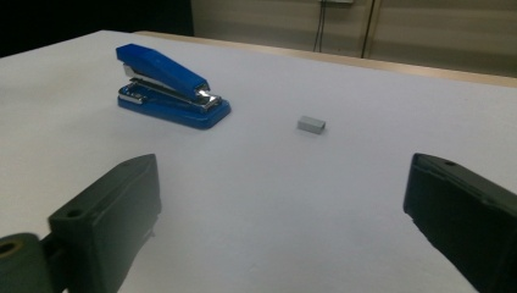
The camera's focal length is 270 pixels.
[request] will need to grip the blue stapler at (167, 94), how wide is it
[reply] Probably around 5.8 cm.
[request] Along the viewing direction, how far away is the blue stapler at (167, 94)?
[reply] Roughly 27.6 cm from the viewpoint.
